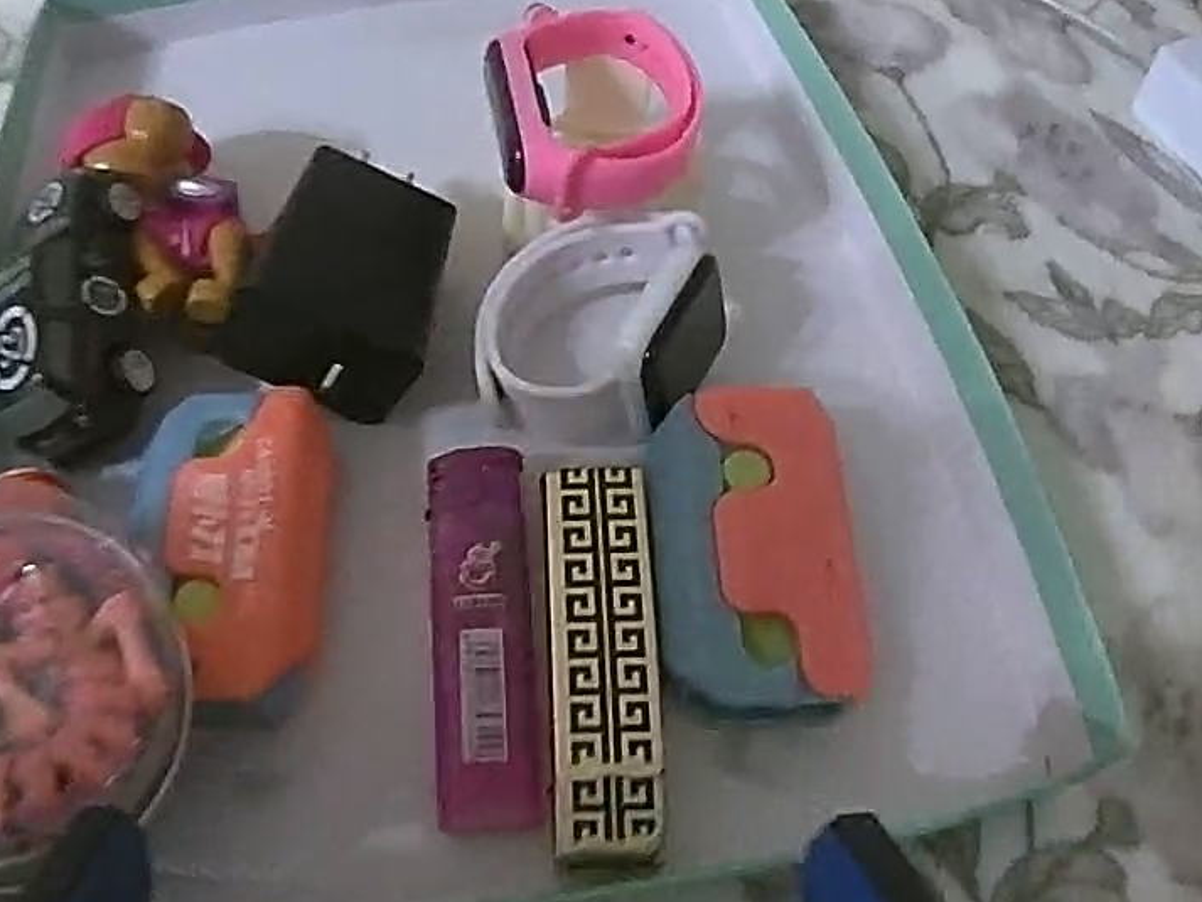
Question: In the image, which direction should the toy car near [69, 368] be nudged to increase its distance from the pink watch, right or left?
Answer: left

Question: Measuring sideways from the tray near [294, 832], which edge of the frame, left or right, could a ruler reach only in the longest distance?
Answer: right

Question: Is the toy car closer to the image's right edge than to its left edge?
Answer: no

